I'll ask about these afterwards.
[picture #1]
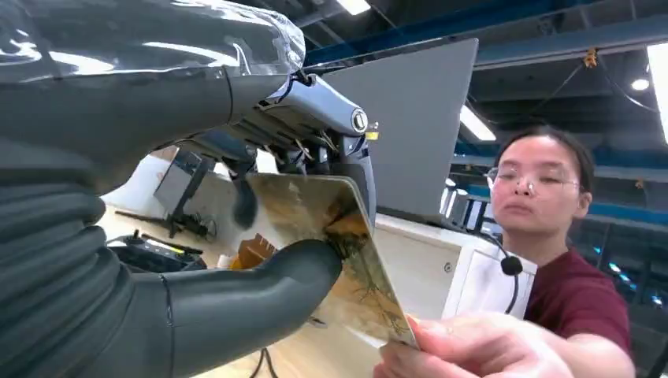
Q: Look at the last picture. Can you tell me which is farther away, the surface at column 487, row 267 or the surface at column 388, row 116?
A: The surface at column 388, row 116 lies farther out.
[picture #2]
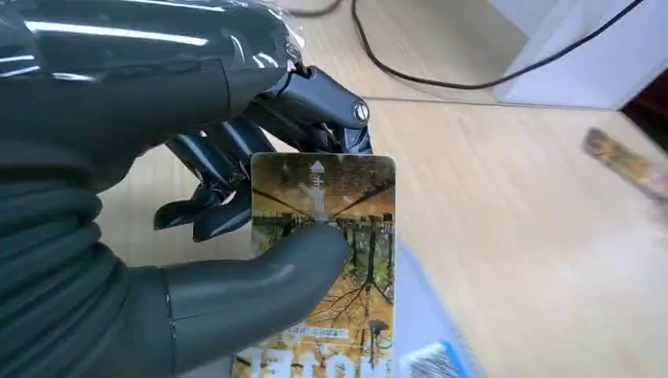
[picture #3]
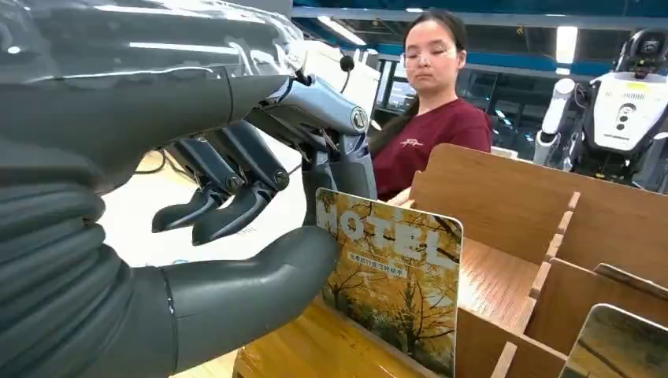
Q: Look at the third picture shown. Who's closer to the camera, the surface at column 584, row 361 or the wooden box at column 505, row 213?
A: Closer: the surface at column 584, row 361
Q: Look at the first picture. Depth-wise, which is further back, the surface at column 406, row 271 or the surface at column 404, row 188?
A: The surface at column 406, row 271, it's more distant.
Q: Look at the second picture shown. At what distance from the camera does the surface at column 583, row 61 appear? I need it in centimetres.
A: Somewhere near 31.2 cm.
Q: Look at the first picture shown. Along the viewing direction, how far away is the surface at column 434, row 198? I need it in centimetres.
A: I'd say 45.8 cm.
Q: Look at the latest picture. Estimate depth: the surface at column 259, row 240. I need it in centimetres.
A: I'd say 27.9 cm.
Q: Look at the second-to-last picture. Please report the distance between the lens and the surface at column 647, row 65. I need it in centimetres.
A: 33.8 cm from the camera.
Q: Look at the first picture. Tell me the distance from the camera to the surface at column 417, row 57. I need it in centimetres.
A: Looks like 53.5 cm.
